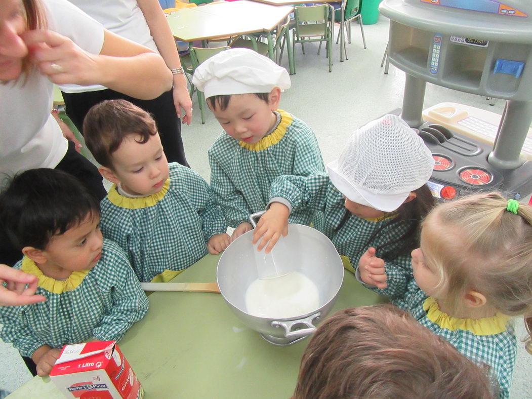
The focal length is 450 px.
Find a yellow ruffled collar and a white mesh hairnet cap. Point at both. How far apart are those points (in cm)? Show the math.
Yellow ruffled collar: at (465, 323), depth ≈ 74.7 cm
White mesh hairnet cap: at (382, 164), depth ≈ 77.7 cm
Gap in the image plane ≈ 29.5 cm
Depth gap = 77.7 - 74.7 = 3.0 cm
Distance = √(gap in the image plane² + depth gap²) = √(29.5² + 3.0²) = 29.7 cm
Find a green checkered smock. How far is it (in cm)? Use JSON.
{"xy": [334, 216], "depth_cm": 98.9}
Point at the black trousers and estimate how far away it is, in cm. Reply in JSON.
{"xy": [150, 106], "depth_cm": 125.7}
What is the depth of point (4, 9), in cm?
67.9
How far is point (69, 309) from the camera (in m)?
0.860
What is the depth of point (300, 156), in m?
1.072
